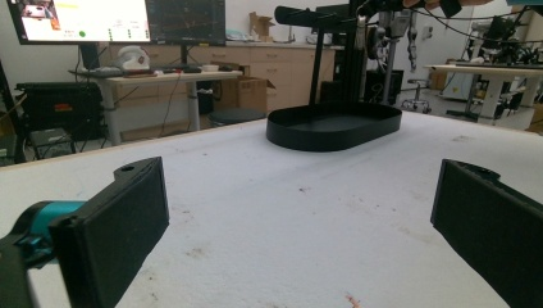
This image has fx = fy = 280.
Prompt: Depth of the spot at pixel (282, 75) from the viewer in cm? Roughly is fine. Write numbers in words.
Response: three hundred twelve centimetres

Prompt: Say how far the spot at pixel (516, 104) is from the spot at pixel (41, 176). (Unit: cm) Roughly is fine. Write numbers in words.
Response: three hundred thirty-four centimetres

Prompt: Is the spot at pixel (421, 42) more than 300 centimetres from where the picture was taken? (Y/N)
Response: Y

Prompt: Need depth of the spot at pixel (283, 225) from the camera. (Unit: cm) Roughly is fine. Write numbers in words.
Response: twenty-three centimetres

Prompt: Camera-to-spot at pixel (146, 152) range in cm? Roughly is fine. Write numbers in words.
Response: thirty-eight centimetres

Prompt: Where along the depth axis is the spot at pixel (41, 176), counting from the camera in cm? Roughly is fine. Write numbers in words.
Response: thirty centimetres

